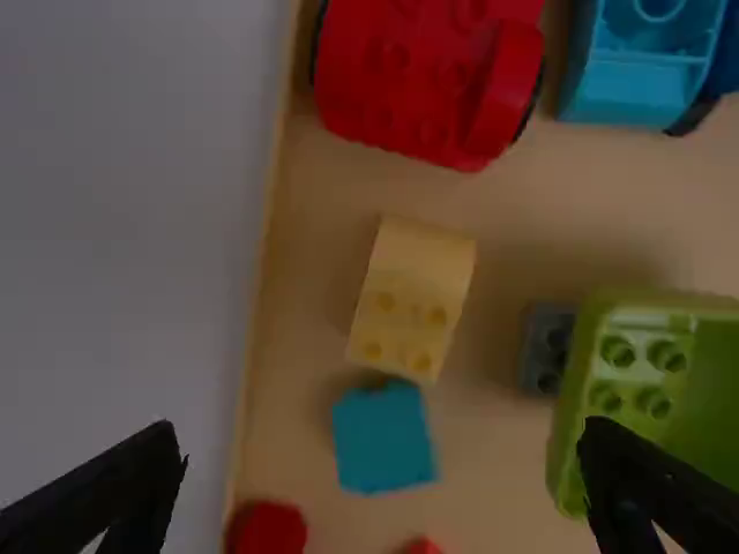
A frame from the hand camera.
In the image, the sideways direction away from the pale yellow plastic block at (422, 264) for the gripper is left.
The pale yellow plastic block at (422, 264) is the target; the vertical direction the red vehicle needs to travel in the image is down.
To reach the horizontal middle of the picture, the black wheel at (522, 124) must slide left.
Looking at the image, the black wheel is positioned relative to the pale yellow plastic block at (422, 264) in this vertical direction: up.
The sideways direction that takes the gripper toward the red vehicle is right.
